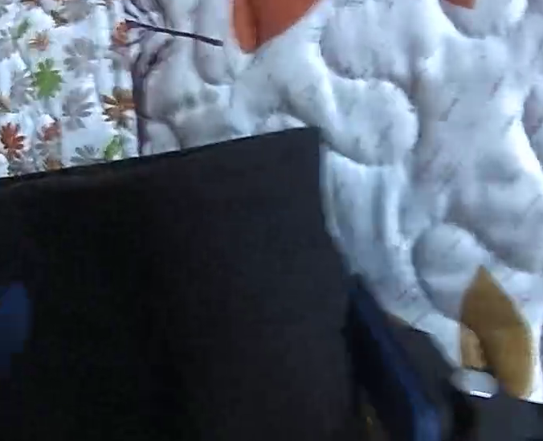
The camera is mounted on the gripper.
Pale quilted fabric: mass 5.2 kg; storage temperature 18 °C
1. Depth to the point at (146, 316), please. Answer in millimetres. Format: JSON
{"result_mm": 112}
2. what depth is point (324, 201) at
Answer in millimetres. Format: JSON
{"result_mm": 114}
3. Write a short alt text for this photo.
Dark flat item on patterned quilted bedding
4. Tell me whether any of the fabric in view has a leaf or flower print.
Yes, it does.
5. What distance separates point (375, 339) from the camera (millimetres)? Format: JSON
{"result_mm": 95}
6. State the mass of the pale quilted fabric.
5.2 kg
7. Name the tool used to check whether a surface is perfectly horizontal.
A spirit level
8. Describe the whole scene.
A large, dark, flat item covers much of the lower left, lying over pale quilted fabric with orange and tan leaf-like shapes. At the upper left is white fabric printed with small multicolored leaves or flowers. A blurry dark blue and black object sits near the bottom right.
